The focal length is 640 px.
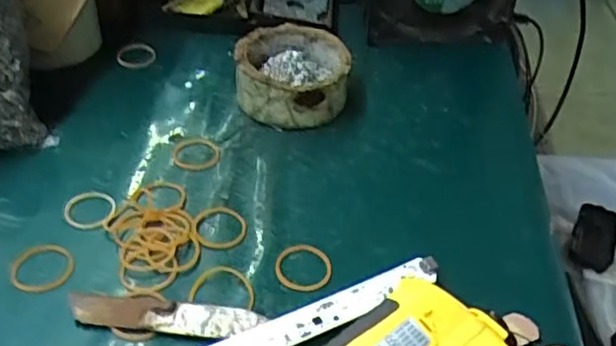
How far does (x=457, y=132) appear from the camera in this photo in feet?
1.467

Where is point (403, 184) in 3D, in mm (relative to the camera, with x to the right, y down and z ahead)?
(60, 7, 406)

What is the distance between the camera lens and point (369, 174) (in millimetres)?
416

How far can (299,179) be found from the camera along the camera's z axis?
0.414m

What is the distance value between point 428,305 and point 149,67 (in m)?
0.367

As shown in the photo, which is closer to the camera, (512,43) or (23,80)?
(23,80)

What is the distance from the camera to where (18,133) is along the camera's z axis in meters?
0.415

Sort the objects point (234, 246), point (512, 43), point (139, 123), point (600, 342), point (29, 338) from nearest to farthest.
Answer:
1. point (29, 338)
2. point (234, 246)
3. point (139, 123)
4. point (512, 43)
5. point (600, 342)

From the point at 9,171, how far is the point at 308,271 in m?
0.204

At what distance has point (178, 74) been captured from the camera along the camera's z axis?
52.8 cm

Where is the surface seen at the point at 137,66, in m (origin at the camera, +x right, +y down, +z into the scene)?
(-0.141, -0.088, 0.528)

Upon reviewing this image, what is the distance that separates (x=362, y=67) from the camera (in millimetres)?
529

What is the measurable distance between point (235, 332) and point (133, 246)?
8.6 centimetres

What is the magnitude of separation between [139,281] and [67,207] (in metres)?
0.075

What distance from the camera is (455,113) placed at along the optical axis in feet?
1.546

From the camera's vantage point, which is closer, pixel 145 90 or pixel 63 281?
pixel 63 281

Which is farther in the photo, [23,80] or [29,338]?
[23,80]

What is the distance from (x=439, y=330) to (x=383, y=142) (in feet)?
0.759

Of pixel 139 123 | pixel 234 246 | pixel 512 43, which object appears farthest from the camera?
pixel 512 43

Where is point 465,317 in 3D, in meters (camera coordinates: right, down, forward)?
(0.057, 0.052, 0.231)

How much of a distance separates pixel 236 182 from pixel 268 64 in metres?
0.110

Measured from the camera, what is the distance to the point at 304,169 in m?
0.421

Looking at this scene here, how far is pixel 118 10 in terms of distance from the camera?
546 mm
